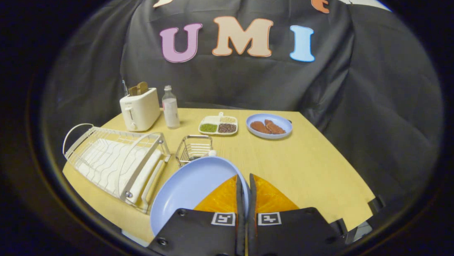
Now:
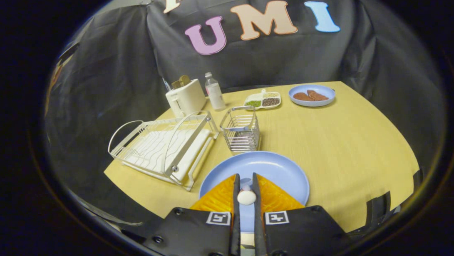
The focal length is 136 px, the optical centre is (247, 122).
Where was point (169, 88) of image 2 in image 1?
[125, 91]
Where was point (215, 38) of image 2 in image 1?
[186, 46]
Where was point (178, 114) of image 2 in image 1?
[129, 124]
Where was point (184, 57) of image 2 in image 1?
[149, 60]
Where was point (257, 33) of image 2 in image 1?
[229, 51]
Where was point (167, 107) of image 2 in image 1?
[118, 112]
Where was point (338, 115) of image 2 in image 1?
[293, 149]
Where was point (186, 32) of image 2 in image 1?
[161, 33]
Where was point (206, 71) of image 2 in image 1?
[166, 82]
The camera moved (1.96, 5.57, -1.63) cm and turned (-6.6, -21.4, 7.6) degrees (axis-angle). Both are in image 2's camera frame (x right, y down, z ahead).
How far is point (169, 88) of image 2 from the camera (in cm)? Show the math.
In image 1: (125, 91)
Lens distortion: too large to triangulate
Depth by eye ≈ 101.5 cm
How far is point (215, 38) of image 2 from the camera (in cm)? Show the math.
In image 1: (186, 46)
Lens distortion: too large to triangulate
Depth by eye ≈ 72.2 cm
